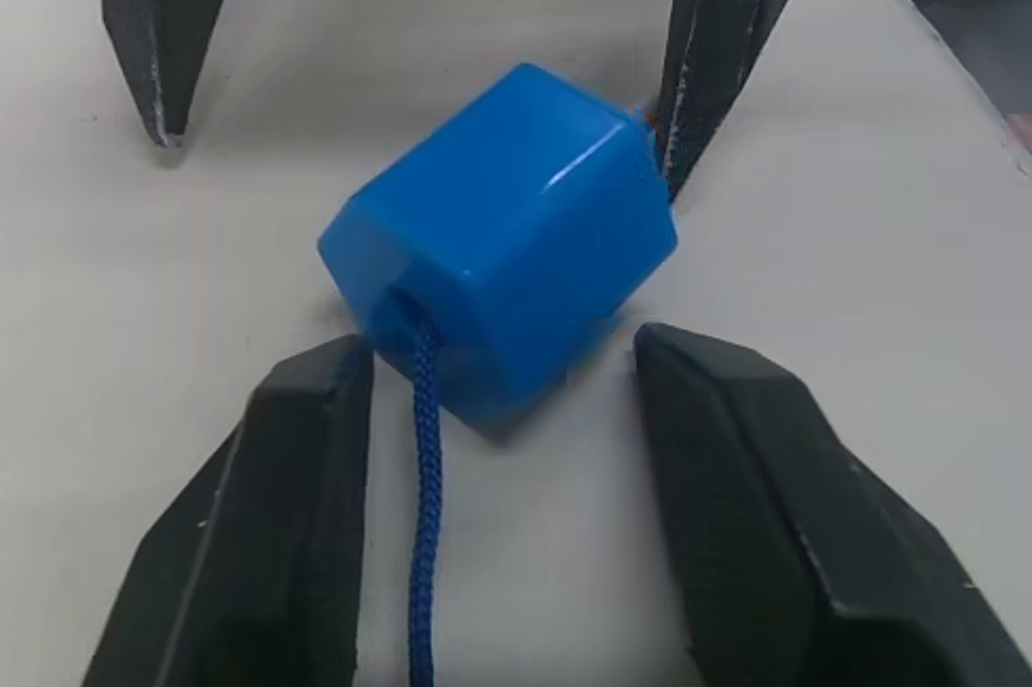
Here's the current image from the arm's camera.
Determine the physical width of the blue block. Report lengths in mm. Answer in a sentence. To fit around the blue block, the fingers should spread 38 millimeters.
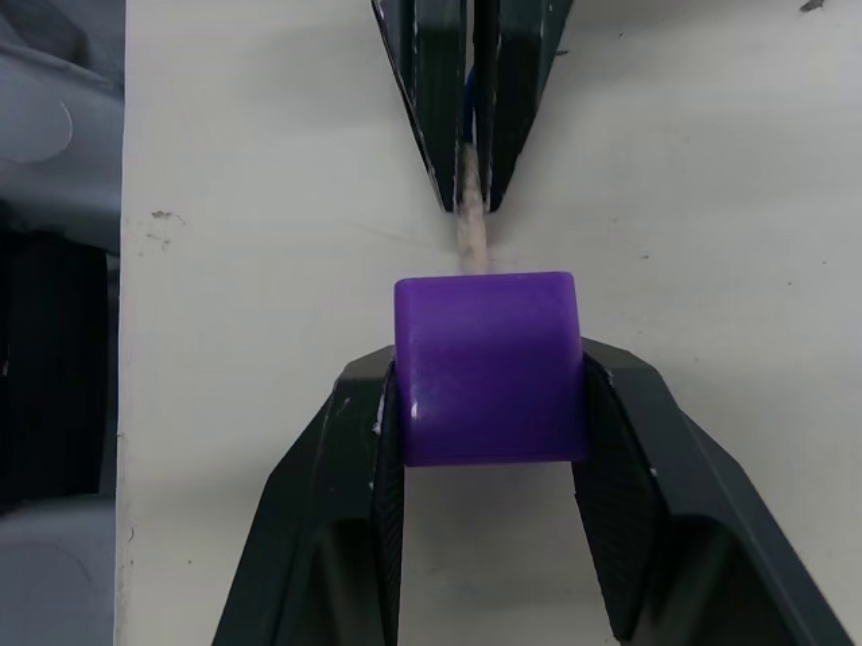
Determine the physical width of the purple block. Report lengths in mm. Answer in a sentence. To fit around the purple block, the fingers should spread 28 millimeters.
